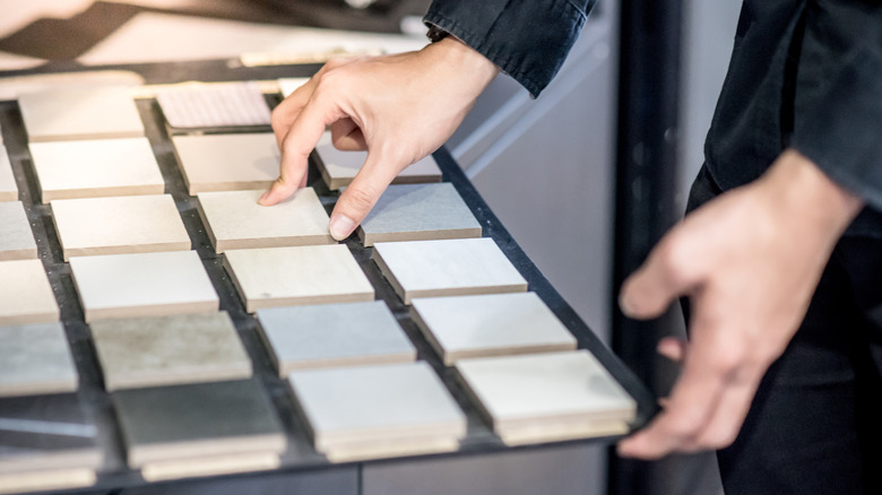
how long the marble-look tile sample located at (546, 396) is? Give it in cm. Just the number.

10.1

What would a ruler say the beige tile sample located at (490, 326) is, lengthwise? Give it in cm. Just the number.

10.1

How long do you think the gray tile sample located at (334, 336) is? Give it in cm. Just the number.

9.1

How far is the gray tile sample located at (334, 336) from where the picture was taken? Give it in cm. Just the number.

98.0

